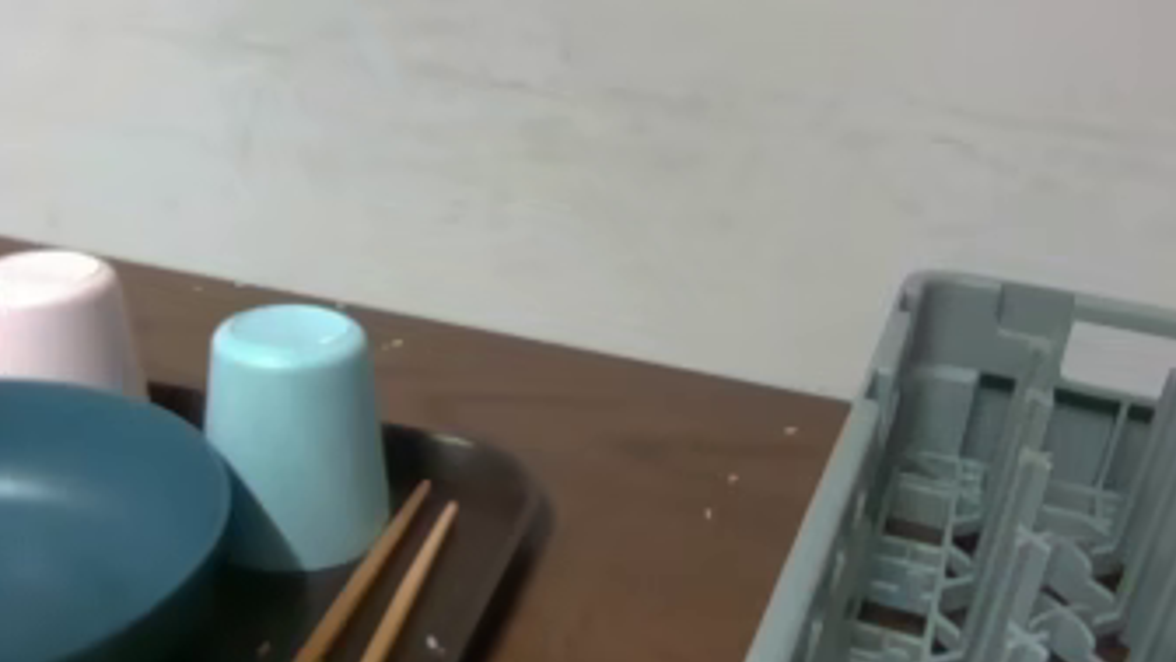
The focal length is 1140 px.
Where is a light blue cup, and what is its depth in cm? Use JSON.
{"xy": [295, 429], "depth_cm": 40.7}
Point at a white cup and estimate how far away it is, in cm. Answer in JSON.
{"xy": [47, 302], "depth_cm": 43.9}
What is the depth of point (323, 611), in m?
0.41
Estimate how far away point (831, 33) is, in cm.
54.0
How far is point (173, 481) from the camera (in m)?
0.41
